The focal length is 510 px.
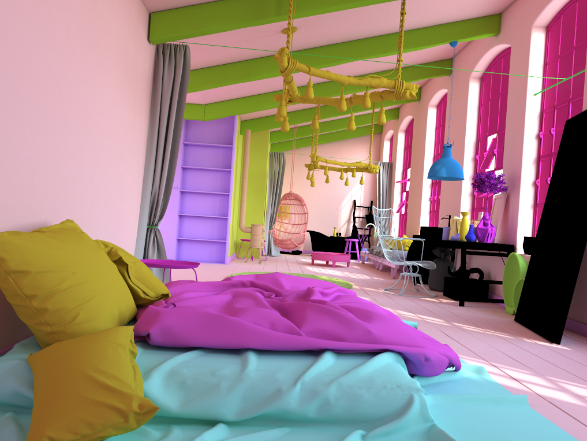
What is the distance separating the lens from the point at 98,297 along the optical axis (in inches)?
98.2

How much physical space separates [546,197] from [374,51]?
325 cm

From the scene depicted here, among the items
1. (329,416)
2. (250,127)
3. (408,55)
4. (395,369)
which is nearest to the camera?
(329,416)

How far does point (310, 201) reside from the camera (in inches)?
615

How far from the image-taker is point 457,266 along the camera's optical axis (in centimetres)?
844

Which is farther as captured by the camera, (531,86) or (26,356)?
(531,86)

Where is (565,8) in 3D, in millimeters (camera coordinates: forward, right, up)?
(6102, 3227, 2507)

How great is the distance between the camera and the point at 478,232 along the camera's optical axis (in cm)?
664

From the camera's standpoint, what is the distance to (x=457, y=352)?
153 inches

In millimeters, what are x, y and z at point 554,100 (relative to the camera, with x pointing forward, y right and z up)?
(6227, 3168, 1457)

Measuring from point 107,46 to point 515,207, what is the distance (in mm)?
5127

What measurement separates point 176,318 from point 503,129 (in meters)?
6.51

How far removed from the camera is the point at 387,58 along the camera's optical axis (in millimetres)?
8628

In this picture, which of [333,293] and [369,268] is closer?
[333,293]

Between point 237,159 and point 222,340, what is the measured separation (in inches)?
349

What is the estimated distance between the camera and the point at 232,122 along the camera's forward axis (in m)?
10.3

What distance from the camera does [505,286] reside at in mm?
6236

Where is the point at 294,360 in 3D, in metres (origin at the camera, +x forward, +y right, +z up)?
(2.50, 0.01, -0.69)

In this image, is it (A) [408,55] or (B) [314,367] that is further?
(A) [408,55]

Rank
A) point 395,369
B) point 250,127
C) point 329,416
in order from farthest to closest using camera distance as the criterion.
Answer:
point 250,127 → point 395,369 → point 329,416

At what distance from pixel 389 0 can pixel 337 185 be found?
33.7 ft

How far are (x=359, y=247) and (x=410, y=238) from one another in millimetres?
6598

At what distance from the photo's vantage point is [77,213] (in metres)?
3.69
